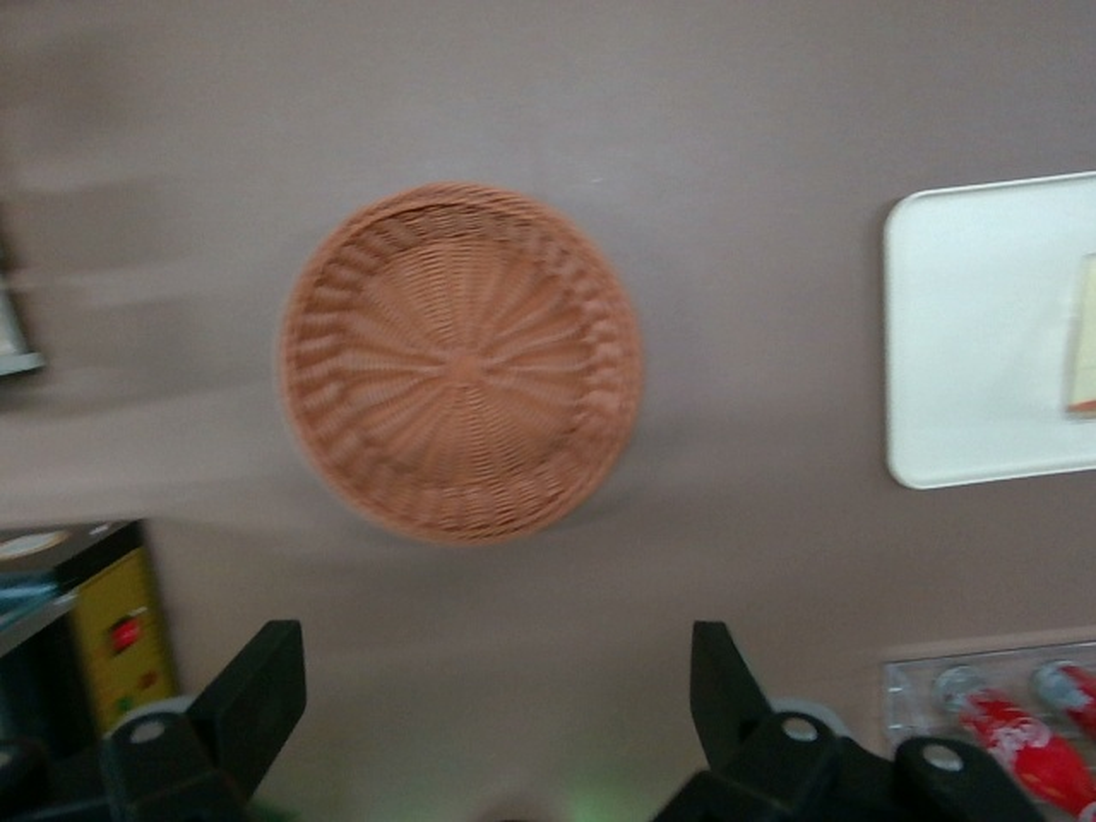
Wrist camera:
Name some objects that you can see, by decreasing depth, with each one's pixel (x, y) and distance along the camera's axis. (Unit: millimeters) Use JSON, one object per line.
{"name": "clear plastic tray", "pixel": [910, 708], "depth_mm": 663}
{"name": "white tray", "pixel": [983, 281], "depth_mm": 581}
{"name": "round wicker basket", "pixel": [461, 363], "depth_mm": 579}
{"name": "red soda bottle", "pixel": [1038, 757], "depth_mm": 542}
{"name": "black and yellow box", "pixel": [84, 644], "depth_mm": 529}

